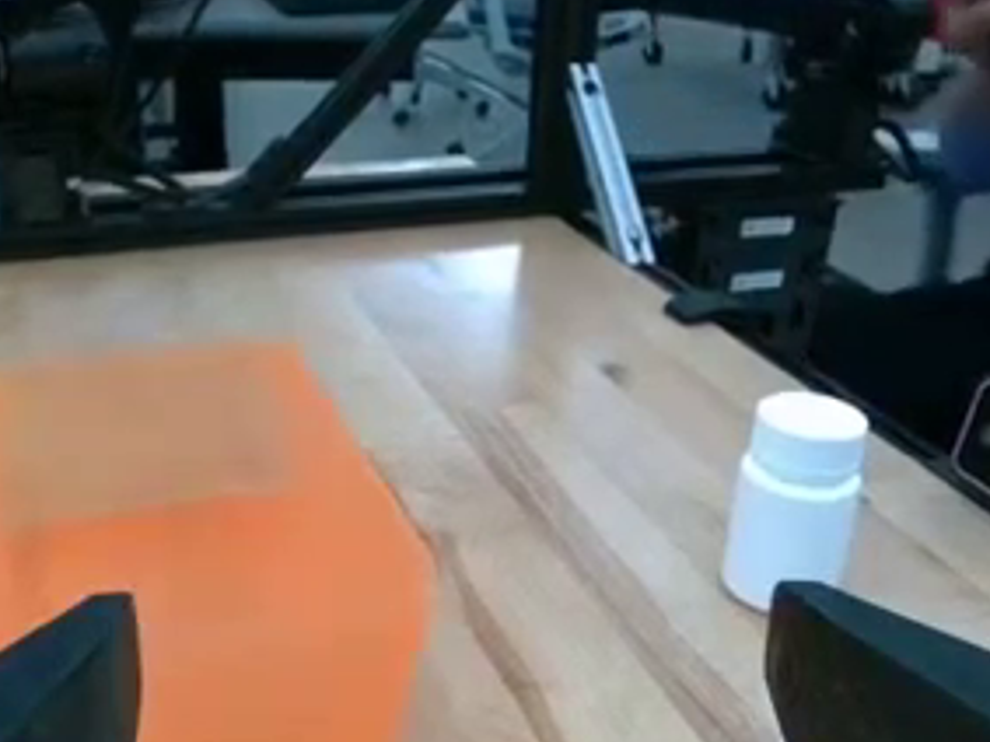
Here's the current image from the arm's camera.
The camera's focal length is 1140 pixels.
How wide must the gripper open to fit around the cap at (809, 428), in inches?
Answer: Approx. 1.4 inches
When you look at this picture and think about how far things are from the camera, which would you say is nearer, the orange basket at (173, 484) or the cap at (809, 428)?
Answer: The cap
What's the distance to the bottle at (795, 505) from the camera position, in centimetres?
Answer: Approx. 38.0 centimetres
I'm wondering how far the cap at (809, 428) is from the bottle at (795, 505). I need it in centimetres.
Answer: Approx. 2.7 centimetres
